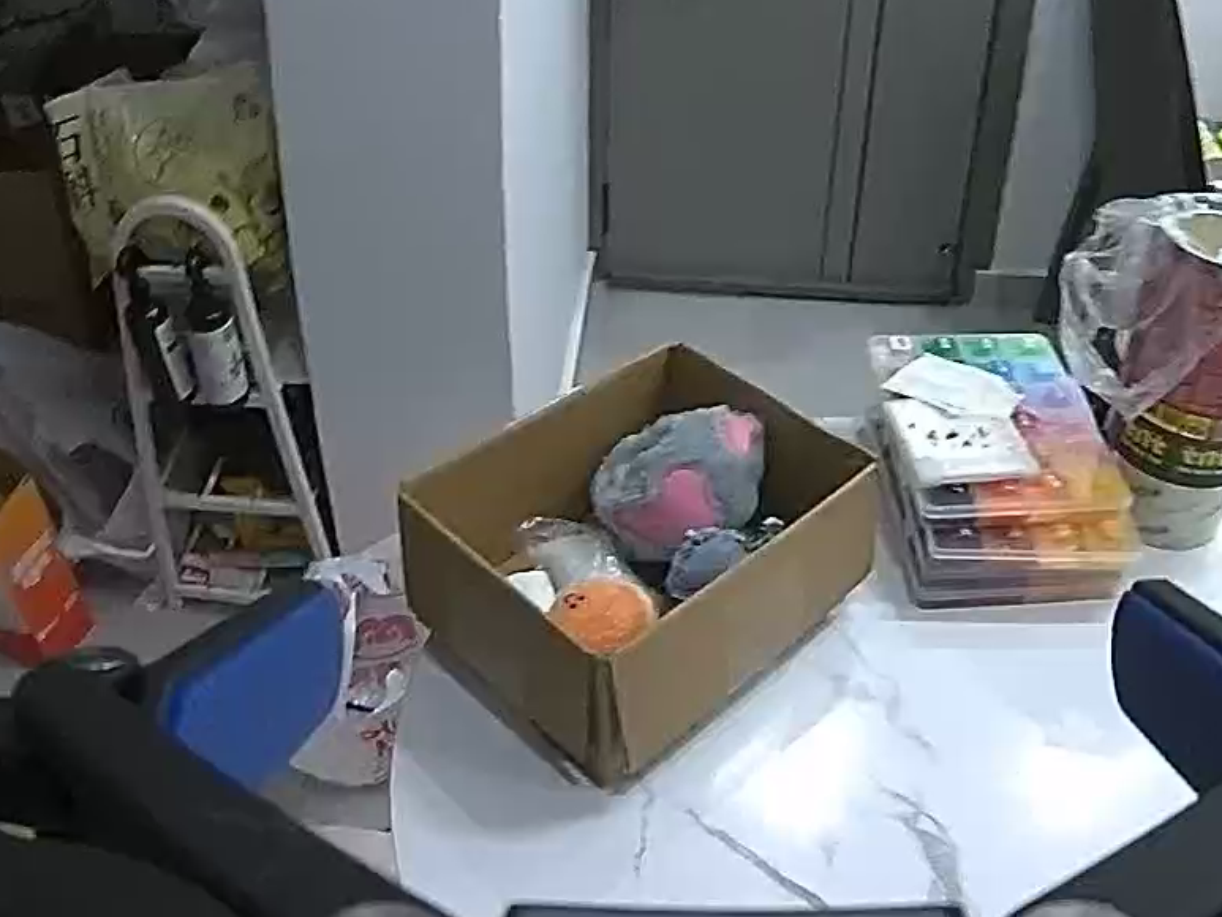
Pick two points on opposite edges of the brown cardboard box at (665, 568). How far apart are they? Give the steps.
Real size ≈ 18.2 cm
Edge pixels: (535, 414), (756, 677)
Apparent size = √((756 - 535)² + (677 - 414)²) = 344 px
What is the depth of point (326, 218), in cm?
119.5
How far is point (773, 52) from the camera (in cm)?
206.9
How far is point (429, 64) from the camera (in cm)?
111.3
